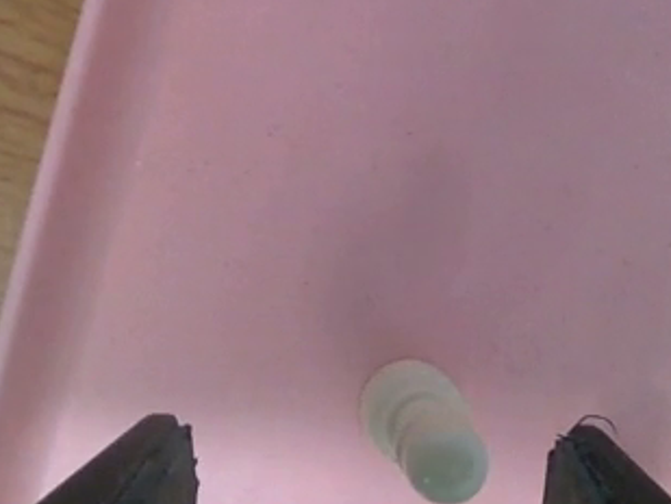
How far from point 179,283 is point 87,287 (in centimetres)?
1.3

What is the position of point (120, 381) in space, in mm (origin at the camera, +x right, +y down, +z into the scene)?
(-32, 19, 132)

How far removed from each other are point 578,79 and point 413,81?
0.026m

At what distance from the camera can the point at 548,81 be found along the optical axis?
0.130 meters

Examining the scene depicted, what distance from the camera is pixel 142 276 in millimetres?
130

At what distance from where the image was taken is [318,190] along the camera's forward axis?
130 millimetres

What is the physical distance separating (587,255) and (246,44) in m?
0.063

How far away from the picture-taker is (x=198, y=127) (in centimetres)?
12.7

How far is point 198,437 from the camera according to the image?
0.442 feet

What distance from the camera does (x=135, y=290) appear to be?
0.130 m

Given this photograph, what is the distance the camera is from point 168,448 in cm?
8.9

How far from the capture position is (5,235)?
0.130m

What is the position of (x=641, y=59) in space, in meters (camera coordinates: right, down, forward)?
(0.049, -0.031, 0.131)

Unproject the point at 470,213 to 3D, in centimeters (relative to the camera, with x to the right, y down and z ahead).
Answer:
(2.1, -0.6, 13.3)

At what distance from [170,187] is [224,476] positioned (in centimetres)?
4.5

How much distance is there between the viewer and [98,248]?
0.128m

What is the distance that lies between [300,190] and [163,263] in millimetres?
23

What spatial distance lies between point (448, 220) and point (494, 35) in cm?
3.0
